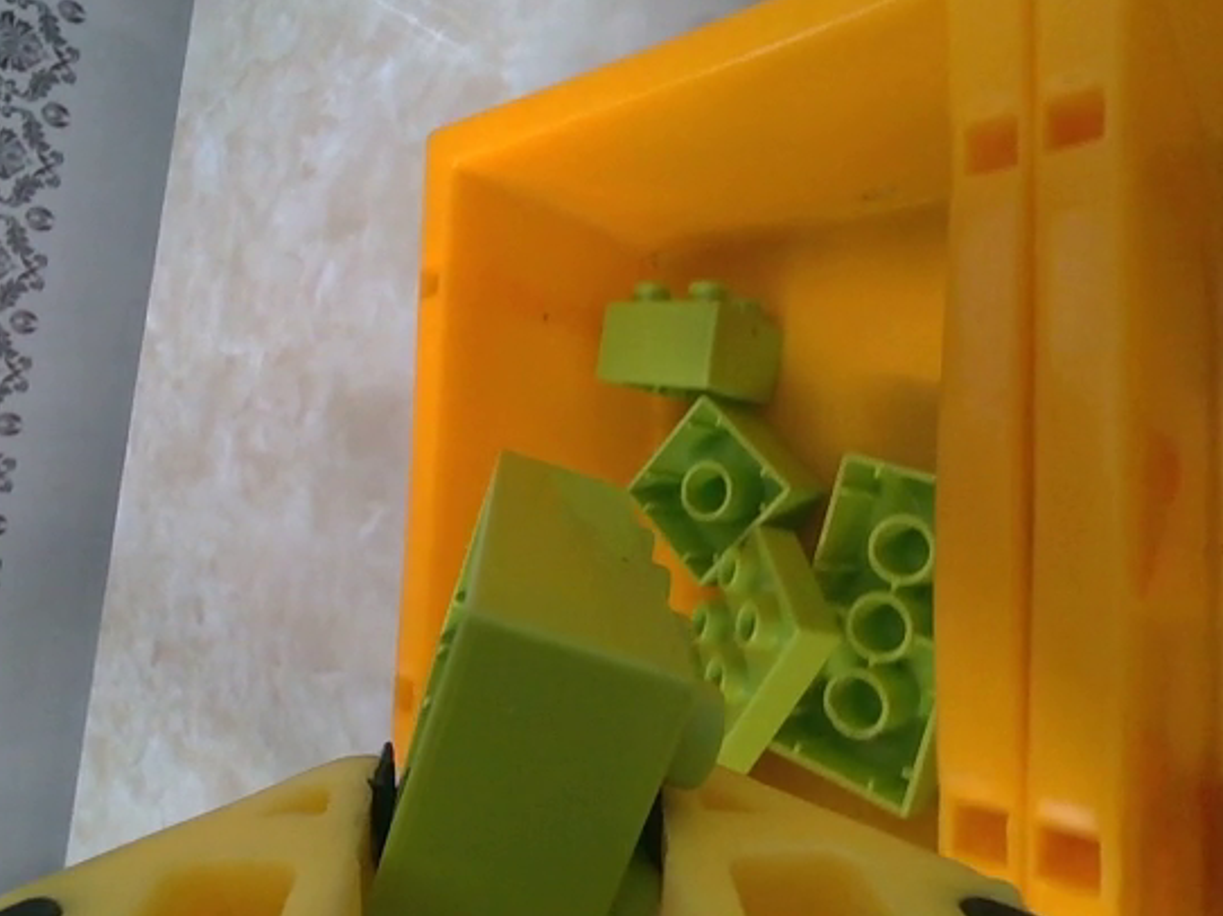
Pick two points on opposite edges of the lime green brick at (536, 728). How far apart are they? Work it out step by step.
Real span ~ 2.6 cm
Edges: (425, 695), (701, 778)
Span in the image = sqrt((701 - 425)**2 + (778 - 695)**2) = 288 px
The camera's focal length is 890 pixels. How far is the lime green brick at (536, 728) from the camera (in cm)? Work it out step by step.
Depth = focal length * real span / span in the image = 890 * 2.6 / 288 = 8.0 cm
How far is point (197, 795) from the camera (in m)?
0.403
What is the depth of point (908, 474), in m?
0.171
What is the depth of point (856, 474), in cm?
18.0
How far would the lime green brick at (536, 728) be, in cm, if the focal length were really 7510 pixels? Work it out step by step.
Depth = focal length * real span / span in the image = 7510 * 2.6 / 288 = 67.8 cm
